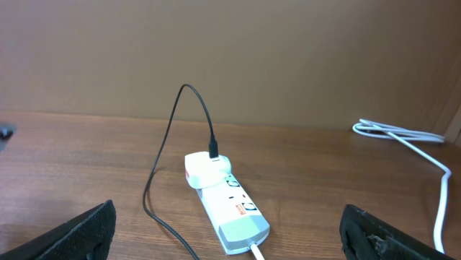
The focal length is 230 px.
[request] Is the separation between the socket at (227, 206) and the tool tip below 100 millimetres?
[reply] No.
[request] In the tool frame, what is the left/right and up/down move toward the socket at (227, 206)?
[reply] Left: 2 millimetres; down: 160 millimetres.
